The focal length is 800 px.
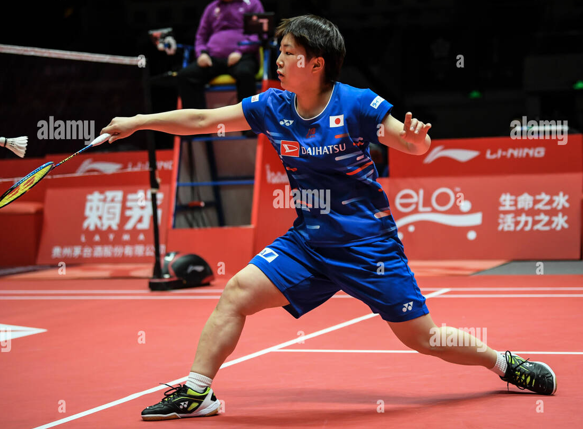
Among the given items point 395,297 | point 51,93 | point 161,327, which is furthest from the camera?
point 51,93

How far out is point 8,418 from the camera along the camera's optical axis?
3.59m

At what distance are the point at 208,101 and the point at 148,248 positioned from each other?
2.12 m

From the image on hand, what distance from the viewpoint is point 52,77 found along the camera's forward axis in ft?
26.6

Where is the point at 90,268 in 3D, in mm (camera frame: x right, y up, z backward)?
(-2669, -723, -10667)

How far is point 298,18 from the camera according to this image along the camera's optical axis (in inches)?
144

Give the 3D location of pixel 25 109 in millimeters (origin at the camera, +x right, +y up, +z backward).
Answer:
(-2452, 972, -7435)

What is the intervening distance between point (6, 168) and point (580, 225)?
24.8ft

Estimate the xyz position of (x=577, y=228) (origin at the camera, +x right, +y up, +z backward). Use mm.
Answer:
(3448, -169, -9597)

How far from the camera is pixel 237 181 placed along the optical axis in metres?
10.1

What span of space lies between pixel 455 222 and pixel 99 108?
4.56 meters

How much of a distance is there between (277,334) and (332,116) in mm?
2492

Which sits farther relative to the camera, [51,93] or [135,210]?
[135,210]

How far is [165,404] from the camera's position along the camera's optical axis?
3501mm

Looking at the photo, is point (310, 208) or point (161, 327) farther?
point (161, 327)

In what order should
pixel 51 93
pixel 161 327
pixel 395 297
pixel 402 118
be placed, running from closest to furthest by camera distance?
pixel 395 297 < pixel 161 327 < pixel 51 93 < pixel 402 118

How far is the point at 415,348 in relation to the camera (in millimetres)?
3695

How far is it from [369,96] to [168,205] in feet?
25.0

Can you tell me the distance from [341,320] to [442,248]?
13.5ft

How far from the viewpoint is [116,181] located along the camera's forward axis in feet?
37.0

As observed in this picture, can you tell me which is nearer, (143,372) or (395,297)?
(395,297)

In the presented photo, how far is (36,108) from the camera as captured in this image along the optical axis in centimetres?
766

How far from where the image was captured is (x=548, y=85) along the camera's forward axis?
23.0 metres
